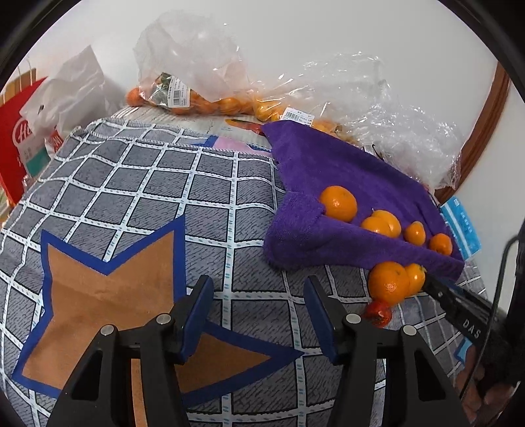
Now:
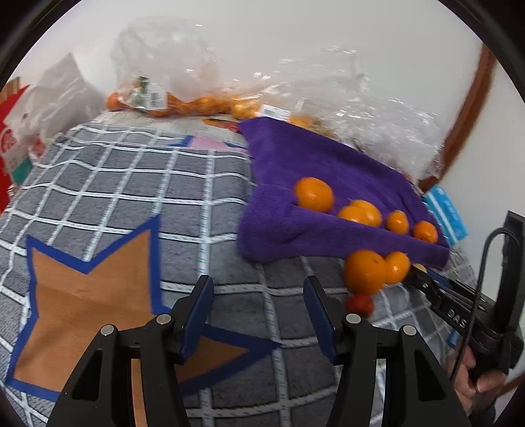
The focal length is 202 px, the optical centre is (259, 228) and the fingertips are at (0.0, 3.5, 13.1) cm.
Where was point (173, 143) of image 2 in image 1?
[196, 143]
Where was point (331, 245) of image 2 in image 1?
[354, 255]
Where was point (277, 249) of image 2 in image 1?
[302, 258]
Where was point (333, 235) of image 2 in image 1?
[355, 246]
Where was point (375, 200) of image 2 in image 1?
[395, 211]
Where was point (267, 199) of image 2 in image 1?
[295, 207]
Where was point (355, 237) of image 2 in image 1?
[376, 248]
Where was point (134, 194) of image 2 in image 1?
[157, 194]
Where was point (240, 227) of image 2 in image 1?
[267, 234]
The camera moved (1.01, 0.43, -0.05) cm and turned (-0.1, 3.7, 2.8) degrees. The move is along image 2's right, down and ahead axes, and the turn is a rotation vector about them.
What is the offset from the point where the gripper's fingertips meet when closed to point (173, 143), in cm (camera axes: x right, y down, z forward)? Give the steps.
Match in image 1: (196, 143)
Lens distortion: too large to triangulate
Depth by eye ≈ 21.5 cm
Right of the camera ≈ -10.5 cm
Down from the camera ≈ -10.3 cm
Offset = (right, down, depth) - fingertips = (-10.5, -10.3, 21.5) - (0.0, 3.5, 13.1) = (-10.5, -13.8, 8.4) cm
Between the fingers? no
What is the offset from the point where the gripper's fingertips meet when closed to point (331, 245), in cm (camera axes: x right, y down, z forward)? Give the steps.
Match in image 1: (354, 255)
Lens distortion: small
With the camera's turn undone = (354, 255) rotated by (0.1, -3.7, -2.8) degrees = (340, 250)
Disparity in x = 340 - 331 = 9 px, too small to triangulate
Depth by eye ≈ 16.3 cm
Right of the camera ≈ 6.1 cm
Down from the camera ≈ 1.5 cm
Offset = (right, down, depth) - fingertips = (6.1, 1.5, 16.3) - (0.0, 3.5, 13.1) = (6.1, -2.0, 3.2) cm
Between the fingers? no
